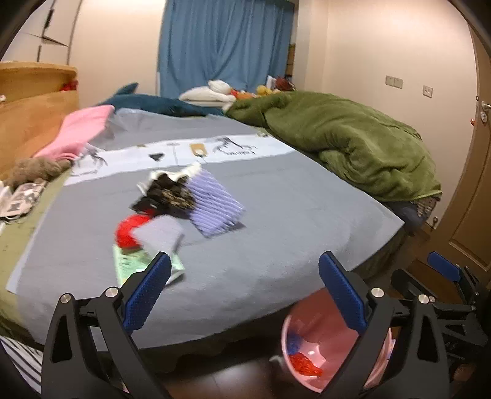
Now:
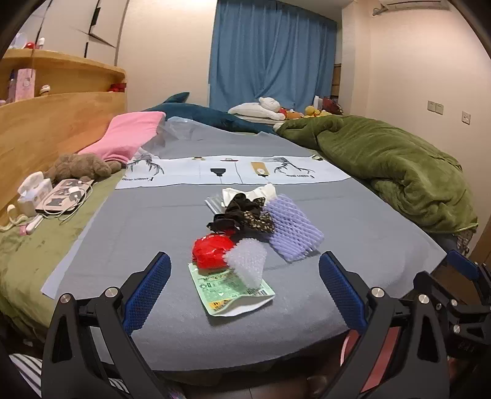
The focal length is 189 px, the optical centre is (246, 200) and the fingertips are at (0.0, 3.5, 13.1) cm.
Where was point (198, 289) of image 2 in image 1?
[117, 267]
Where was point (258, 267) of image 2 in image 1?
[169, 242]
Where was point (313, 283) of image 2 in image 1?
[231, 258]
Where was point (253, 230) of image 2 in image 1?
[175, 208]
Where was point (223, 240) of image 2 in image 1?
[142, 219]
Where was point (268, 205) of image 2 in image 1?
[190, 182]
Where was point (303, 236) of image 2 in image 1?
[222, 210]
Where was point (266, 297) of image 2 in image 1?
[175, 272]
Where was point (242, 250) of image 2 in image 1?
[154, 227]
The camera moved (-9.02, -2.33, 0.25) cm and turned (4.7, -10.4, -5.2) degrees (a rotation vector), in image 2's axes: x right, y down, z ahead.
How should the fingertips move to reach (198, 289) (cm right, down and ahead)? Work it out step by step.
In image 1: (117, 267)
Lens distortion: too large to triangulate
Depth by eye ≈ 24.4 cm
Right of the camera ≈ -6.9 cm
Down from the camera ≈ 12.9 cm
Offset = (right, down, depth) - fingertips = (-6.9, 12.9, 24.4) - (0.0, 3.5, 13.1) = (-6.9, 9.4, 11.3) cm
Would the fingertips close on that exact spot? no
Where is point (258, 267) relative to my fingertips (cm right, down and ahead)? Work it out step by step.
In image 1: (169, 242)
Lens distortion: too large to triangulate
Depth by eye ≈ 25.9 cm
Right of the camera ≈ 1.8 cm
Down from the camera ≈ 9.7 cm
Offset = (right, down, depth) - fingertips = (1.8, 9.7, 25.9) - (0.0, 3.5, 13.1) = (1.8, 6.2, 12.8) cm
Would the fingertips close on that exact spot? no
